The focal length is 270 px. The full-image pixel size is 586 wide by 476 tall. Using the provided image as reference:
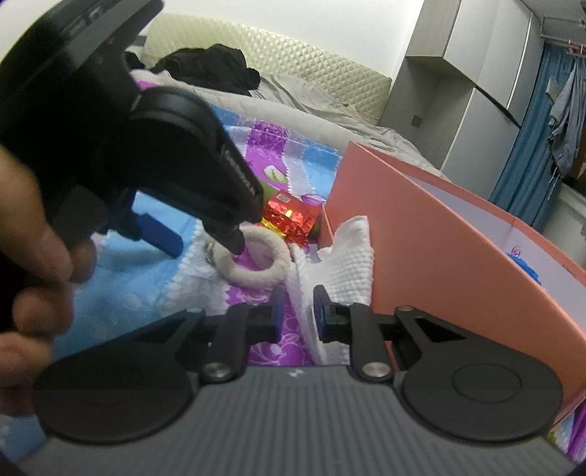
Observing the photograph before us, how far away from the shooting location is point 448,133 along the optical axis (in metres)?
1.71

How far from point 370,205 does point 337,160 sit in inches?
16.19

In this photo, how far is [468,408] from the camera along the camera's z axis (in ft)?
0.13

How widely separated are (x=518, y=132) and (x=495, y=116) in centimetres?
40.9

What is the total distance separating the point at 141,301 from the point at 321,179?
0.41 metres

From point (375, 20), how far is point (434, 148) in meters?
1.12

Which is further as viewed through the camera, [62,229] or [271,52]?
[271,52]

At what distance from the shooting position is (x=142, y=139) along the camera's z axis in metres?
0.08

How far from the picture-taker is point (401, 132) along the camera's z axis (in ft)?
6.68

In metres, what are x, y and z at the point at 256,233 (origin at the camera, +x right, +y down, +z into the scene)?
(-0.034, 0.004, 0.233)

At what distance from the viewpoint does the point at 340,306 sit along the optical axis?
0.11 m

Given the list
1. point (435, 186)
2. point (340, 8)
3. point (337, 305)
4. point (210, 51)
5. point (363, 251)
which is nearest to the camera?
point (337, 305)

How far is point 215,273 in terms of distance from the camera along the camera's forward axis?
8.15 inches

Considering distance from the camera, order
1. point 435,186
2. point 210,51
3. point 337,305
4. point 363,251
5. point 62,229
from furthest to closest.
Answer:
1. point 210,51
2. point 435,186
3. point 363,251
4. point 337,305
5. point 62,229

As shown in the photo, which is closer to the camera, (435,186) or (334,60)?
(435,186)

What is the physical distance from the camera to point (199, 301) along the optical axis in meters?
0.17

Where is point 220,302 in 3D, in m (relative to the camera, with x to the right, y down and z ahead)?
(-0.053, 0.052, 0.182)

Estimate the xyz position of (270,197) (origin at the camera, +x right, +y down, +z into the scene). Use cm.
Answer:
(-3.2, -3.7, 32.6)

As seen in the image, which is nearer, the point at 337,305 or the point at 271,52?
the point at 337,305

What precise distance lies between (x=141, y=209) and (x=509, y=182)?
2593 mm

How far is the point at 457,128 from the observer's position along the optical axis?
1.62 m

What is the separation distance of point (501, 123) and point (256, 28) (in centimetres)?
201.3

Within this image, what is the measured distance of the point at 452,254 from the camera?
102mm
